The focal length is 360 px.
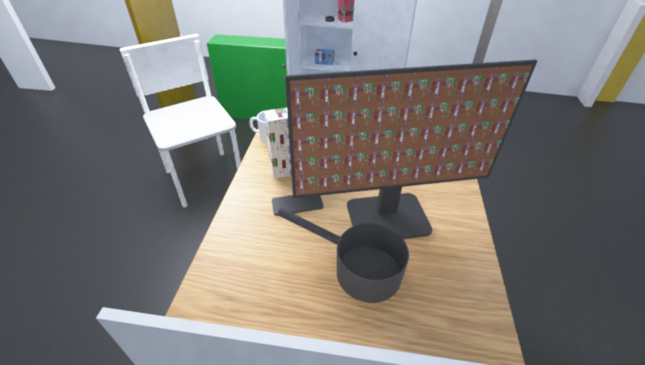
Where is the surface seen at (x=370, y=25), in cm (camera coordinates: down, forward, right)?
(-92.4, 213.1, 28.4)

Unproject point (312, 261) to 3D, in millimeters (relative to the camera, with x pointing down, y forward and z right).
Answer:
(205, 944, -27)

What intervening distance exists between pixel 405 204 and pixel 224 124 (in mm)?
1351

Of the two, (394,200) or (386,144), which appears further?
(394,200)

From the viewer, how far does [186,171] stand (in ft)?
8.149

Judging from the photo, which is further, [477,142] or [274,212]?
[274,212]

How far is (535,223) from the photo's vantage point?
2.152m

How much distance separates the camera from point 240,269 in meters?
0.923

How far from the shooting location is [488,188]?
93.50 inches

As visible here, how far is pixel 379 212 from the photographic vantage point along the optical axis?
1.046 metres

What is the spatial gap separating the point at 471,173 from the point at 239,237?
65.7 cm

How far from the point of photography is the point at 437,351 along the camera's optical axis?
774 millimetres

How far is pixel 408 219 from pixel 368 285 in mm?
303

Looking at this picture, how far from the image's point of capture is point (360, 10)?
82.23 inches

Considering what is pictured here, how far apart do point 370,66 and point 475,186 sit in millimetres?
1371

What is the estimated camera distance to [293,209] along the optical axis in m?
1.069
